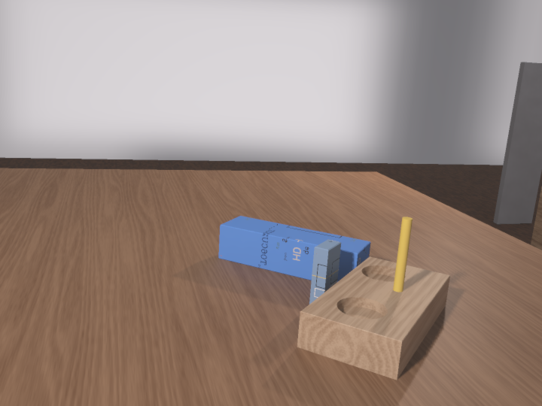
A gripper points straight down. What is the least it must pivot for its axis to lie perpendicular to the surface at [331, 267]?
90 deg.
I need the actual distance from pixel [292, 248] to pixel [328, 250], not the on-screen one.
0.09 meters.
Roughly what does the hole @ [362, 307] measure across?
0.04 meters.
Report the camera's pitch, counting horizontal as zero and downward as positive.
15 deg.
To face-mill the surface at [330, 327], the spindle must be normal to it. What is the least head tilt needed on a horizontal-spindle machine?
0 deg.
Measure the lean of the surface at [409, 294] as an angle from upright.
90 deg.
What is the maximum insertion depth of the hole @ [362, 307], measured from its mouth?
0.01 meters.
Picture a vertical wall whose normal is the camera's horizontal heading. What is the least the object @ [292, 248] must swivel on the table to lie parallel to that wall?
26 deg.
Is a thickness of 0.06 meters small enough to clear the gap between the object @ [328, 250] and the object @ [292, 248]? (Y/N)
N.
